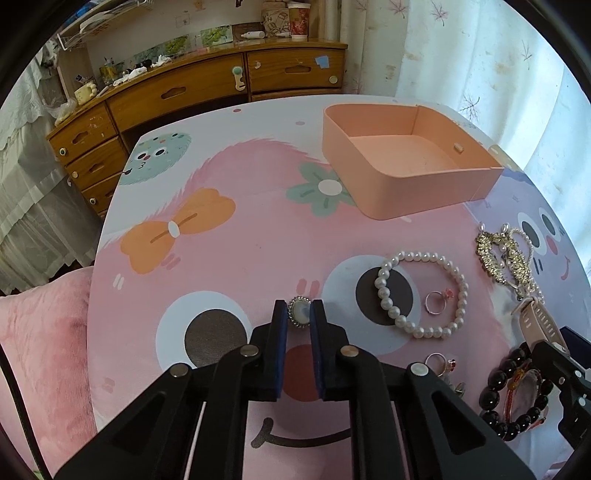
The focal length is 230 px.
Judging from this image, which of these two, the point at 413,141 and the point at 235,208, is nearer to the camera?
the point at 235,208

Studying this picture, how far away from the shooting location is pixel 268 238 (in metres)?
0.165

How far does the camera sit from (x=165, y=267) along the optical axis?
15.2 centimetres

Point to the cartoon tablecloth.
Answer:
(240, 259)

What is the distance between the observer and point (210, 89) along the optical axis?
56.3cm

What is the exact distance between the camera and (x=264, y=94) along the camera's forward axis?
25.09 inches

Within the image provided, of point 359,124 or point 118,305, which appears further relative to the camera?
point 359,124

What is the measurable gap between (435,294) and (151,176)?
0.299 meters

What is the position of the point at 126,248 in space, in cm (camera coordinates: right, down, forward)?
(-14.9, -0.2, 16.3)

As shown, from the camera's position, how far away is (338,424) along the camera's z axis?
98mm

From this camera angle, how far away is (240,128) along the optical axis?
25.9 cm

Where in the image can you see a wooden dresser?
[177,92]

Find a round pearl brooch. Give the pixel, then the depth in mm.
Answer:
(299, 312), 133 mm

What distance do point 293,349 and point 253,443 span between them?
0.209 feet

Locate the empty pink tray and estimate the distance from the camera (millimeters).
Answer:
(403, 196), 152 millimeters

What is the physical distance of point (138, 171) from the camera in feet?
0.733

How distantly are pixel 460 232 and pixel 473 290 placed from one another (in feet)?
0.188

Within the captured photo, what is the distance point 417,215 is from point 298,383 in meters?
0.162

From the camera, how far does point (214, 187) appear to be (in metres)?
0.196

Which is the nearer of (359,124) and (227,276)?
(227,276)

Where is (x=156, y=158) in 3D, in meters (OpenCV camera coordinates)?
(-0.175, -0.117, 0.234)
